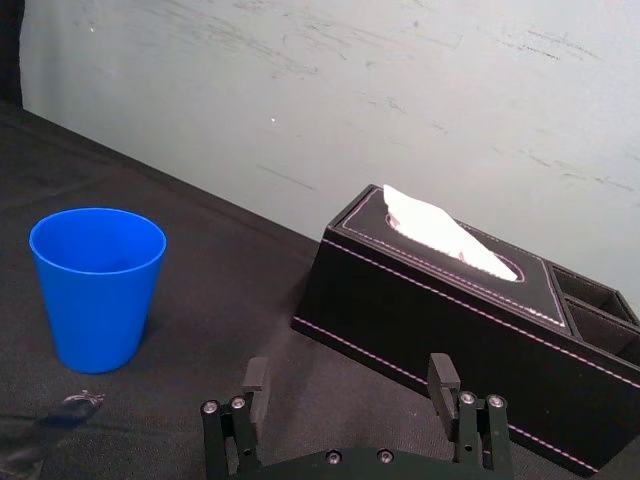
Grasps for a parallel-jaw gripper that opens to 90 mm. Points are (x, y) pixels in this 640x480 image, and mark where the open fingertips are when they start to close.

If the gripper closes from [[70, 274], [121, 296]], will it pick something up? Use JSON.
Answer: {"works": false, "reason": "too_narrow"}

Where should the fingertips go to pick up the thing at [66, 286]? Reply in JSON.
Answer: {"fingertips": [[7, 281], [180, 279]]}

